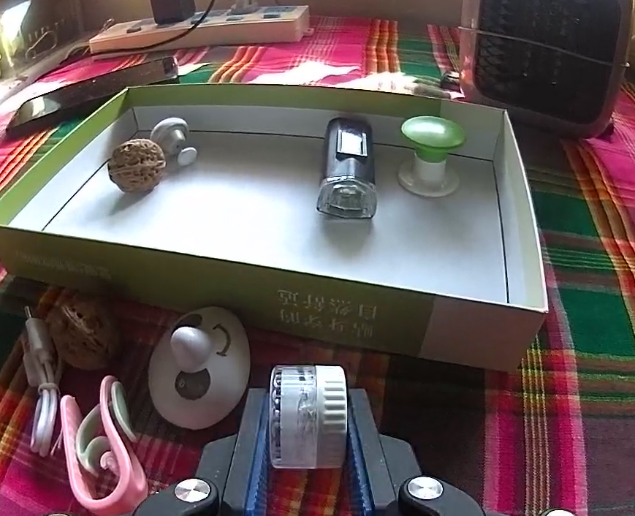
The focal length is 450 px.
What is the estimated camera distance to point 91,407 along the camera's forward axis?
0.147m

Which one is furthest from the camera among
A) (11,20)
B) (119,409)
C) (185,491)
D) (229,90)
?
(11,20)

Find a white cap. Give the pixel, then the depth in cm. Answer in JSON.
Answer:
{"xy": [309, 418], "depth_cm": 10.0}

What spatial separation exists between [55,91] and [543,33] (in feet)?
1.350

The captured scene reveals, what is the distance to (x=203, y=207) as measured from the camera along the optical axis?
224 mm

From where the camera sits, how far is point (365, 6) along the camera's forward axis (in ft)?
1.710

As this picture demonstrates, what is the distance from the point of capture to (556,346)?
161mm

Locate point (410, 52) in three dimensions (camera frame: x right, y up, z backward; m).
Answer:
(0.091, 0.201, -0.403)

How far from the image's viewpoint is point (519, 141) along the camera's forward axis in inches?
10.76

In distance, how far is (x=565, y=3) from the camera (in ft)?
0.718

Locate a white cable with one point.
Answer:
(42, 385)

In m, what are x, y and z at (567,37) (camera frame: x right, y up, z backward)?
(0.160, 0.143, -0.231)

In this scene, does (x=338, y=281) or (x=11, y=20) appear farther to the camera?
(x=11, y=20)

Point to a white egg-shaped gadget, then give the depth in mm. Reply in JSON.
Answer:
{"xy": [199, 367], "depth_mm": 135}

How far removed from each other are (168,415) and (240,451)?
0.058 meters

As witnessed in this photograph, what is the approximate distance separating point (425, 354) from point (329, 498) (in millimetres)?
60

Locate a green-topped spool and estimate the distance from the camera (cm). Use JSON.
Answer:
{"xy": [433, 151], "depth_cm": 20.6}

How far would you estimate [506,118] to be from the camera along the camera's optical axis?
22.0 centimetres

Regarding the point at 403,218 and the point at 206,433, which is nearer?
the point at 206,433

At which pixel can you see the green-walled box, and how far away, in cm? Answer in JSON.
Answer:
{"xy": [276, 305], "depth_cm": 15.3}

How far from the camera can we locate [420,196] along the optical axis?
225 mm

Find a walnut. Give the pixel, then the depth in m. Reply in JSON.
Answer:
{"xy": [137, 164], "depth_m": 0.221}

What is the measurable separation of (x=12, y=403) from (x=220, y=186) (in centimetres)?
15.1
